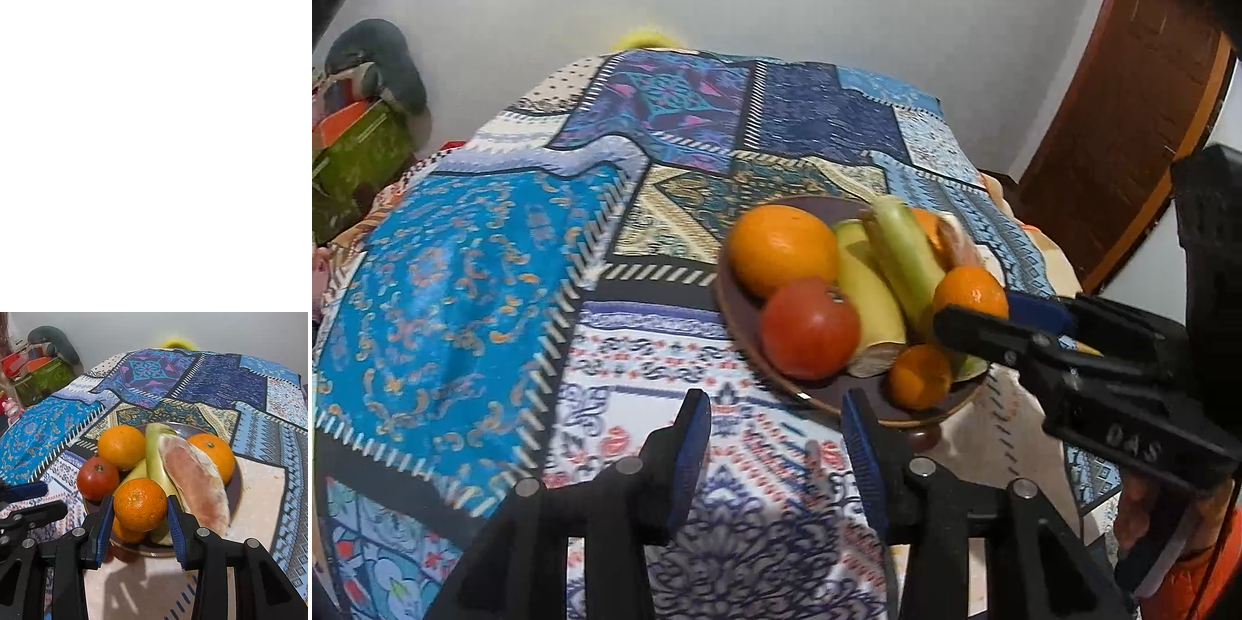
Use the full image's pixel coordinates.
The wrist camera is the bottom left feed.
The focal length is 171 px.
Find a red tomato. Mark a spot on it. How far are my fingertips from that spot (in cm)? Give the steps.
Where the fingertips would meet: pixel (139, 505), depth ≈ 12.9 cm
Red tomato: pixel (97, 478), depth ≈ 16.7 cm
Forward = object depth - fingertip depth = 16.7 - 12.9 = 3.8 cm
Right of the fingertips ≈ -4.2 cm
Down from the fingertips ≈ -1.7 cm
Distance = √(forward² + right² + down²) = √(3.8² + (-4.2)² + (-1.7)²) = 5.9 cm
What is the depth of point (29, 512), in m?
0.111
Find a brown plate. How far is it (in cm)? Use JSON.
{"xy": [237, 486], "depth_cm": 16.5}
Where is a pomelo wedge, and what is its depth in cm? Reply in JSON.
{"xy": [196, 480], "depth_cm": 13.1}
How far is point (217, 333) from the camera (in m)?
0.822
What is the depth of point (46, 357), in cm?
112.7
